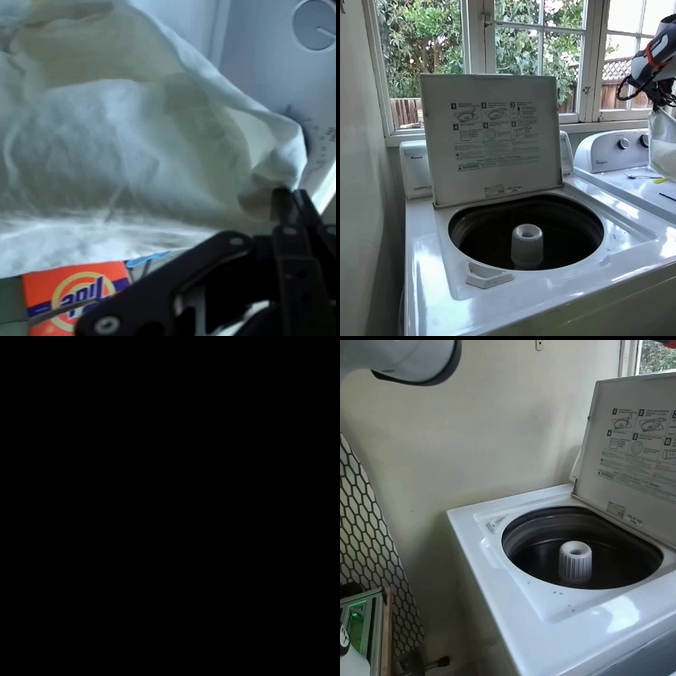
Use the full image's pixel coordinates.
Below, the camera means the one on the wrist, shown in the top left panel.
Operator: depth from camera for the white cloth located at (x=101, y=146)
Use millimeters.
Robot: 188 millimeters
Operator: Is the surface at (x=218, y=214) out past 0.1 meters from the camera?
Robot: yes
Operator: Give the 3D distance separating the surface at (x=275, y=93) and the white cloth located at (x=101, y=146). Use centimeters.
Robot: 27.9 centimeters
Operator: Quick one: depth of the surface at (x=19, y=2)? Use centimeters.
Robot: 34.6 centimeters
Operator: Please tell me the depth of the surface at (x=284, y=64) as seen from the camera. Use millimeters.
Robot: 386 millimeters
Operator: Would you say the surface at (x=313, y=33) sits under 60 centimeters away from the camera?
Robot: yes
